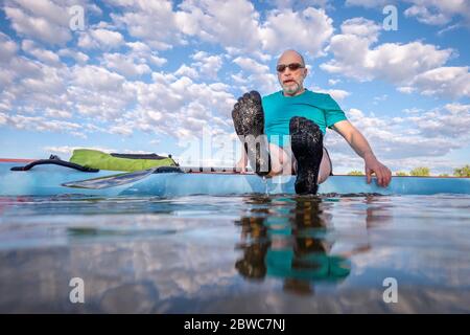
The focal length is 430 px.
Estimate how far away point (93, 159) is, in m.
2.426
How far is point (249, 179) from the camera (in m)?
2.072
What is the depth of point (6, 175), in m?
1.926
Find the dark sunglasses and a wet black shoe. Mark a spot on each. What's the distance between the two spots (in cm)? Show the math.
Dark sunglasses: at (289, 66), depth ≈ 204.6 cm
Wet black shoe: at (252, 131), depth ≈ 170.5 cm
Offset across the image ≈ 38.4 cm
Depth offset = 204.6 - 170.5 = 34.1 cm
Total distance = √(offset across the image² + depth offset²) = √(38.4² + 34.1²) = 51.4 cm
